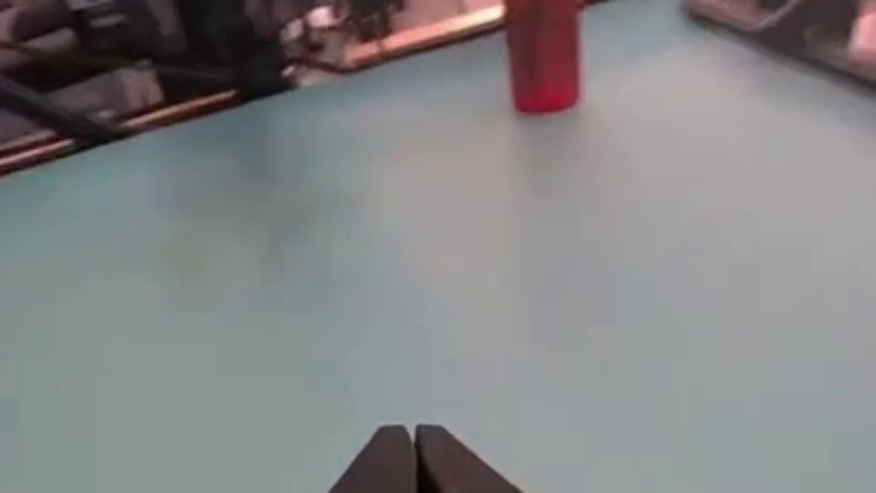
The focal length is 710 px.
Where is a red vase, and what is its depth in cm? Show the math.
Pixel: (540, 5)
Edges: (505, 27), (578, 23)
Size in the image = sqrt((578 - 505)^2 + (27 - 23)^2) = 73 px
Actual size: about 5.0 cm
Distance from the camera = focal length * actual size / size in the image = 710 * 5.0 / 73 = 48.6 cm
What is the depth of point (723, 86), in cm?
50.0
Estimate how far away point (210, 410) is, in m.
0.357
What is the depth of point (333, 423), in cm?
32.9
